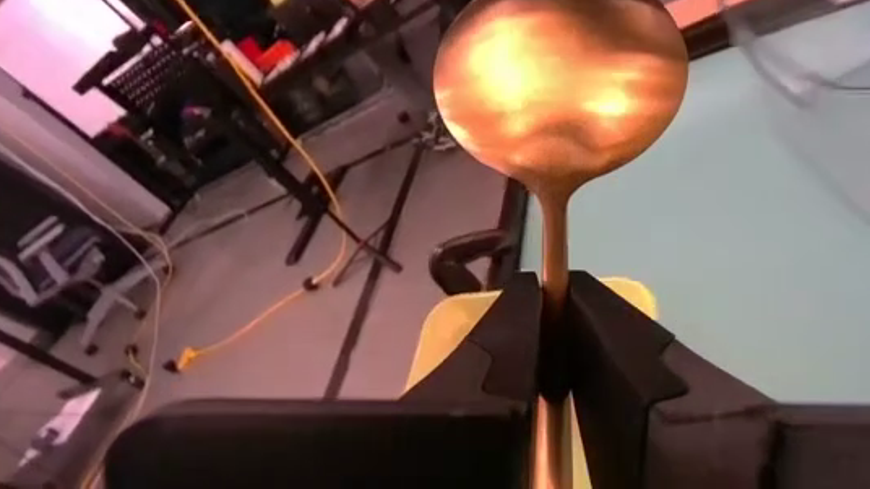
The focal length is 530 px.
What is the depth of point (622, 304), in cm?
8.7
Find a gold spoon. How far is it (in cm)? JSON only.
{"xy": [562, 65], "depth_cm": 8.8}
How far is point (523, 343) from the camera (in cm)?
7.2
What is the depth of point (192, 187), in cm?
418.4
